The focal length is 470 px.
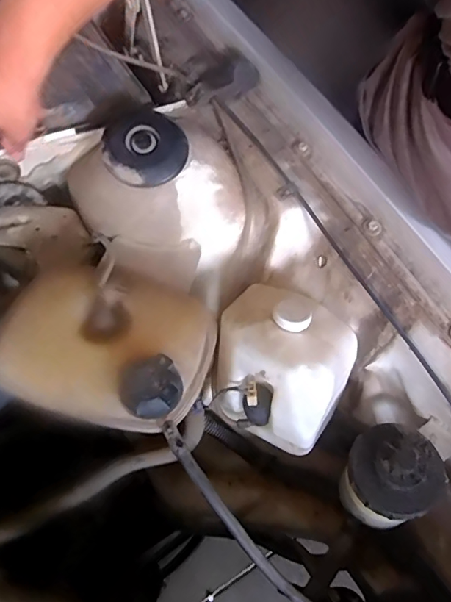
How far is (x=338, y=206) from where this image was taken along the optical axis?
592 millimetres

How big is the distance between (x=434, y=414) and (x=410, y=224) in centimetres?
22.7

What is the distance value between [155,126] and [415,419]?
0.473 metres

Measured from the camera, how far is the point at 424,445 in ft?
1.601

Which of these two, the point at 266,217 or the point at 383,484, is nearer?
the point at 383,484

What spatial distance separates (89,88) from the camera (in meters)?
0.663

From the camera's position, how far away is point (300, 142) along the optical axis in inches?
25.46

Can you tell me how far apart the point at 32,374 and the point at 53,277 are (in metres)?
0.111

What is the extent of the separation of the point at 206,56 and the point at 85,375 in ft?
1.723

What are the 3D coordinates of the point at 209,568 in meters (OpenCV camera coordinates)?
(-0.041, 0.684, 1.122)

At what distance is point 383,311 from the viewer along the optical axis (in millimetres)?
535

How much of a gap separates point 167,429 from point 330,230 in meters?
0.312

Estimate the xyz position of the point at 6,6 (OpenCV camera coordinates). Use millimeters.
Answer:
(-175, -236, 450)

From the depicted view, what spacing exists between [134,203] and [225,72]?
0.254m

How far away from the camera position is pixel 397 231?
21.79 inches

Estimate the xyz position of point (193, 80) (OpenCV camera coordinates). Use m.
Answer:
(-0.039, -0.302, 0.718)

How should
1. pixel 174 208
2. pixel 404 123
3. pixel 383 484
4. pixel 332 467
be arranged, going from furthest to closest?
pixel 332 467
pixel 174 208
pixel 404 123
pixel 383 484

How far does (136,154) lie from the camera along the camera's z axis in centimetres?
57.8

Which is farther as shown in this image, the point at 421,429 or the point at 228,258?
the point at 228,258

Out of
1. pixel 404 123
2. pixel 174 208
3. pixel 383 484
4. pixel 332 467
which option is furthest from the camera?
pixel 332 467

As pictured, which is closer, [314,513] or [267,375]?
[267,375]

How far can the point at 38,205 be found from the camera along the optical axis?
65.0 cm

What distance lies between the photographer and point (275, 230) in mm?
600
